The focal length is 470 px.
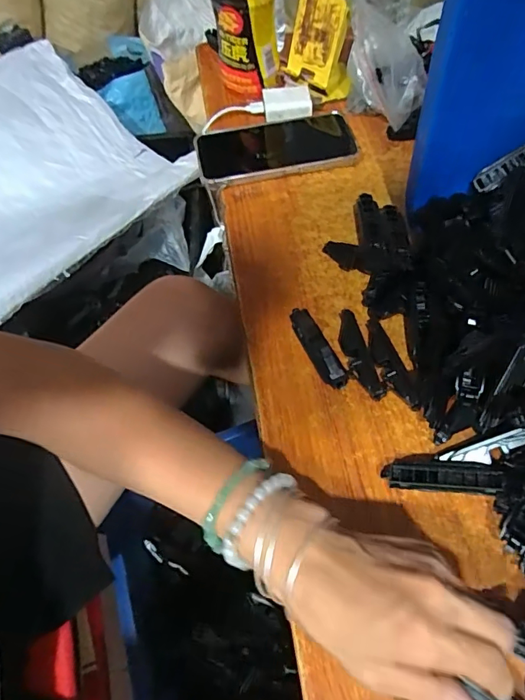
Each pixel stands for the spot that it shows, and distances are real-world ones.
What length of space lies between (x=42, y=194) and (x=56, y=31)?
73.5 cm

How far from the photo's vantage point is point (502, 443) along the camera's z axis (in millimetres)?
302

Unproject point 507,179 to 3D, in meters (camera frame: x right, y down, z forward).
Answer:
(0.218, -0.150, 0.393)

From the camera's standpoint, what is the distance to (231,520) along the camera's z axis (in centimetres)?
26.2

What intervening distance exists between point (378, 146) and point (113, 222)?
0.420 m

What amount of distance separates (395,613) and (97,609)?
1.628ft

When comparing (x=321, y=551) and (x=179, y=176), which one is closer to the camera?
(x=321, y=551)

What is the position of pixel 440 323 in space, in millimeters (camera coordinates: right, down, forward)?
(142, -20, 358)

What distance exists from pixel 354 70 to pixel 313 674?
54.8 cm

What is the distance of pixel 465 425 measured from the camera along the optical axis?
12.89 inches

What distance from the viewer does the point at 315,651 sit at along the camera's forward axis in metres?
0.278

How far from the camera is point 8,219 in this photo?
0.786m

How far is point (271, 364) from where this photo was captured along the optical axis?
0.380 meters

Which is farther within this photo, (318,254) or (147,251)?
(147,251)

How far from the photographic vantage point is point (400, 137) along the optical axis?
1.666 feet

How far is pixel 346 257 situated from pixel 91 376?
0.767 feet

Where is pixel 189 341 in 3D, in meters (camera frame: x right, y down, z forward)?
(-0.068, -0.007, 0.473)

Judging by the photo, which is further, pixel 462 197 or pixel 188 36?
pixel 188 36

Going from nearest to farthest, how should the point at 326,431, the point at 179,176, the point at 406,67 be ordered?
the point at 326,431 → the point at 406,67 → the point at 179,176

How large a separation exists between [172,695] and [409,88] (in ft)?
2.438

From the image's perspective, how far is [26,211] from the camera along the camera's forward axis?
80.1 centimetres

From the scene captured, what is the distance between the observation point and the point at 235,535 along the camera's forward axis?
25.7cm

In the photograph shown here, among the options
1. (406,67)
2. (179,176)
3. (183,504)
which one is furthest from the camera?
(179,176)
